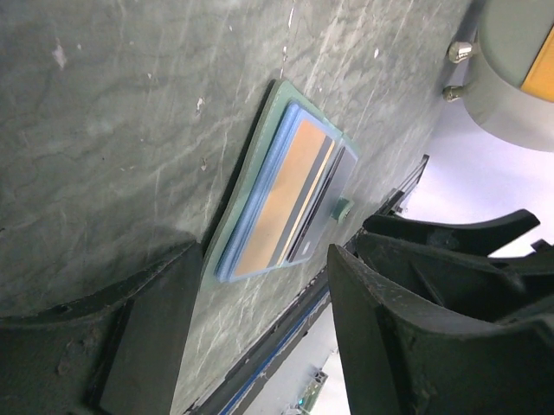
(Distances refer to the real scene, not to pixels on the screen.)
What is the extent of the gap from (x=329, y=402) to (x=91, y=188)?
3.260 feet

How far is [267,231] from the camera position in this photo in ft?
0.602

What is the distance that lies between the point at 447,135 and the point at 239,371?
0.645 meters

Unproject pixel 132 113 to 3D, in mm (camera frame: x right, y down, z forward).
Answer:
(-41, -27, 96)

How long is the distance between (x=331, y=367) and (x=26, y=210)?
1007 millimetres

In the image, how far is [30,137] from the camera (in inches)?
3.04

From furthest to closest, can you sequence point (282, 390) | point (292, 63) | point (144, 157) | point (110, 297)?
1. point (282, 390)
2. point (292, 63)
3. point (144, 157)
4. point (110, 297)

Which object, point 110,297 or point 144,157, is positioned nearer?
point 110,297

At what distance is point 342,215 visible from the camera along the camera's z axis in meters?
0.272

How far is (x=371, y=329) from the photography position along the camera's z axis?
0.084 meters

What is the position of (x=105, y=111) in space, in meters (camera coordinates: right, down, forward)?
(-0.045, -0.026, 0.089)

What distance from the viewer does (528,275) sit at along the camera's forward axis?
0.175 m

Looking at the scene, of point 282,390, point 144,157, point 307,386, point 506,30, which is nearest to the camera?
point 144,157

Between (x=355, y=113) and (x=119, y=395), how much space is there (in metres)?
0.228

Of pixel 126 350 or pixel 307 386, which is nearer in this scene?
pixel 126 350

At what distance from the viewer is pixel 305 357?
1.816 feet

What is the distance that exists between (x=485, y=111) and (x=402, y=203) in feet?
0.795

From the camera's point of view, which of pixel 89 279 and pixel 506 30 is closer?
pixel 89 279

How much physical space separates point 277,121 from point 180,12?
0.218 ft

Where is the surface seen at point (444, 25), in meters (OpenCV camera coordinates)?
(0.182, -0.199, 0.362)

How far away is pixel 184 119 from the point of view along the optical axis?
114mm

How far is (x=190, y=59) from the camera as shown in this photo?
10.5 cm

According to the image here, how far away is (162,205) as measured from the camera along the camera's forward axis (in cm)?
12.3
